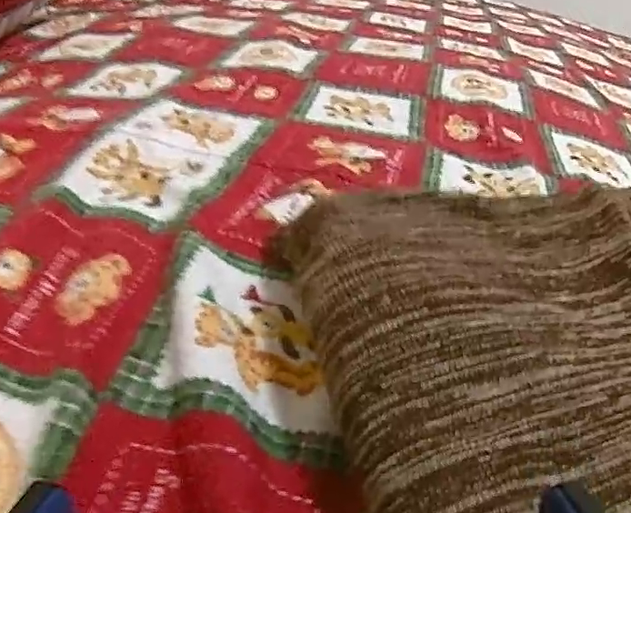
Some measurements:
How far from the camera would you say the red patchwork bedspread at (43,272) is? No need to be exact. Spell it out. One hundred ninety-seven millimetres.
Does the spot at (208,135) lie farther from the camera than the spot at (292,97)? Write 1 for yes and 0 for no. 0
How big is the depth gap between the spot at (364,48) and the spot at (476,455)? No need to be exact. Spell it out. Four hundred two millimetres.
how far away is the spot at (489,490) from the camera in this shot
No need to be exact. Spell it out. One hundred twelve millimetres.
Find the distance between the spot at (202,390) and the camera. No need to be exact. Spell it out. One hundred fifty-four millimetres.
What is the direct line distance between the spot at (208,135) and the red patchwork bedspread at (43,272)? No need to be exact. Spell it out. One hundred forty-six millimetres.
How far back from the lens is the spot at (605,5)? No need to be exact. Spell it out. One thousand seven hundred forty-four millimetres.
